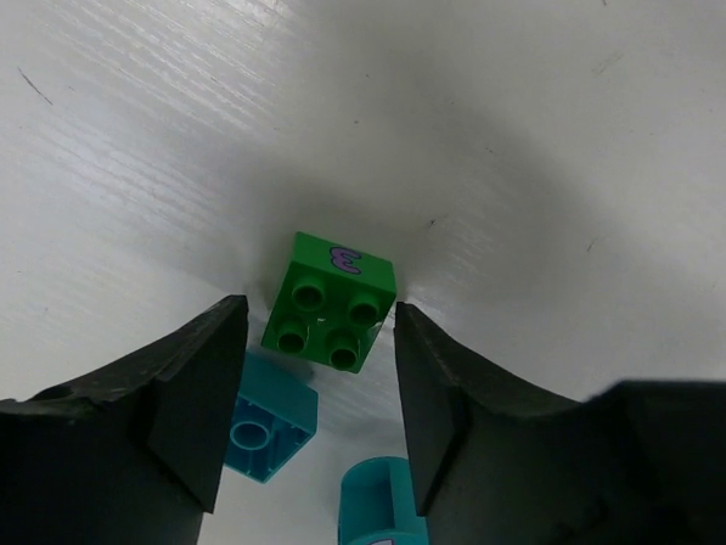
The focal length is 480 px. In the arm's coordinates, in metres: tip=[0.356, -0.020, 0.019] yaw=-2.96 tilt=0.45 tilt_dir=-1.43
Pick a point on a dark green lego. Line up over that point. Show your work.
Dark green lego: pixel (328, 303)
Spot straight below the gripper: (317, 310)
Offset right in the picture ~ 0.004 m
Offset up in the picture ~ 0.008 m
Picture right, in the arm's axes = (cos(yaw), sin(yaw)) = (cos(-2.96), sin(-2.96)) = (-0.984, -0.181)
Picture up, in the arm's axes = (-sin(yaw), cos(yaw)) = (0.181, -0.984)
Move = offset right * picture right + offset up * picture up = 0.004 * (-0.984, -0.181) + 0.008 * (0.181, -0.984) = (-0.002, -0.009) m
Goal = tip + move = (0.356, -0.020) + (-0.002, -0.009) = (0.354, -0.029) m
Length of the move = sqrt((-0.002)**2 + (-0.009)**2) = 0.009 m
Lined up to begin with (within 0.02 m)? 0.009 < 0.02, so yes
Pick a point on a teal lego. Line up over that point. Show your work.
Teal lego: pixel (268, 417)
Spot straight below the gripper: (317, 310)
Offset right in the picture ~ -0.017 m
Offset up in the picture ~ -0.036 m
Picture right, in the arm's axes = (cos(yaw), sin(yaw)) = (cos(-2.96), sin(-2.96)) = (-0.984, -0.181)
Picture up, in the arm's axes = (-sin(yaw), cos(yaw)) = (0.181, -0.984)
Move = offset right * picture right + offset up * picture up = -0.017 * (-0.984, -0.181) + (-0.036) * (0.181, -0.984) = (0.010, 0.039) m
Goal = tip + move = (0.356, -0.020) + (0.010, 0.039) = (0.366, 0.019) m
Length of the move = sqrt(0.010**2 + 0.039**2) = 0.040 m
Lined up to begin with (within 0.02 m)? 0.040 >= 0.02, so no
